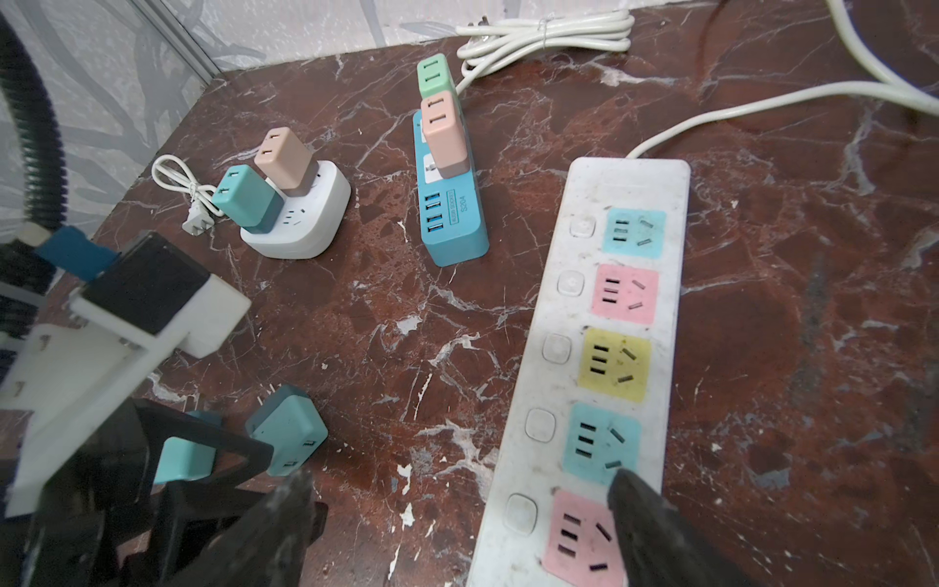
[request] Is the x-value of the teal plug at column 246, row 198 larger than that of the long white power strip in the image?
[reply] No.
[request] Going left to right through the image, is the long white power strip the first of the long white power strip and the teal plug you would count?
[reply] No.
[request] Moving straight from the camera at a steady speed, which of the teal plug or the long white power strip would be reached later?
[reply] The teal plug.
